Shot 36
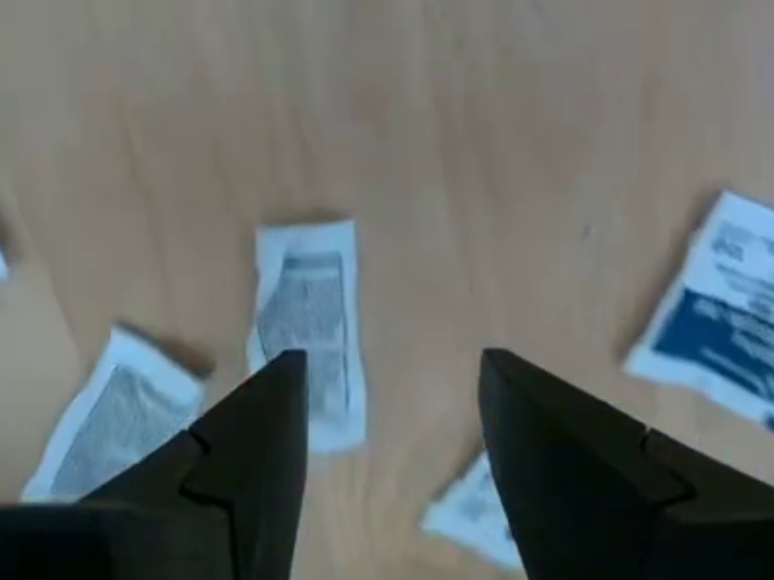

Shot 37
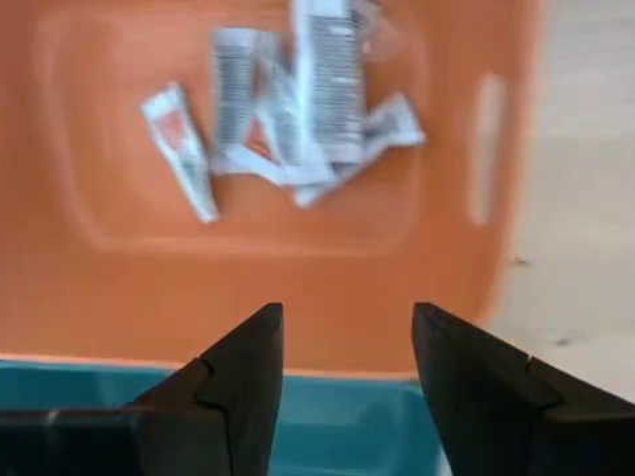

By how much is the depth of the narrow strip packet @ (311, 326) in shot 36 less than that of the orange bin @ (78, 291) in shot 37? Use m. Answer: 0.049 metres.
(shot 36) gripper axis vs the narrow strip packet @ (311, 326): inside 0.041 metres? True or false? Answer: True.
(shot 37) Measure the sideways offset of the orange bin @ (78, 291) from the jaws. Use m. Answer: Left by 0.115 metres.
